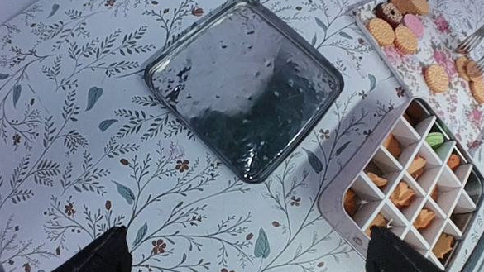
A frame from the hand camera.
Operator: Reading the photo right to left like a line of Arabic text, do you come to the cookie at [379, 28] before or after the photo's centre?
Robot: before
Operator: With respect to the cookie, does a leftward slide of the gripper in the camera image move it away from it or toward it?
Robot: away from it
